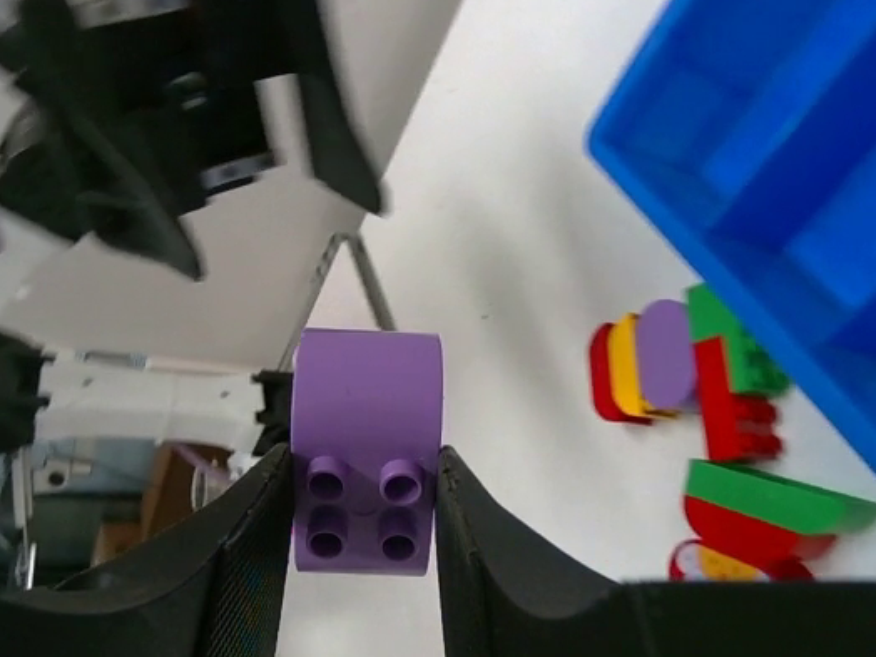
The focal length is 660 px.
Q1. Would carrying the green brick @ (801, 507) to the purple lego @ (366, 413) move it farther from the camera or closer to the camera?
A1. Closer

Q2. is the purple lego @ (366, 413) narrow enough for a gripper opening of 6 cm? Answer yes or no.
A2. Yes

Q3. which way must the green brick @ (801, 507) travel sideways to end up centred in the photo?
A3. Left

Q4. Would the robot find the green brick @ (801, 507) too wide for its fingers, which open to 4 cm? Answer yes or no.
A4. No

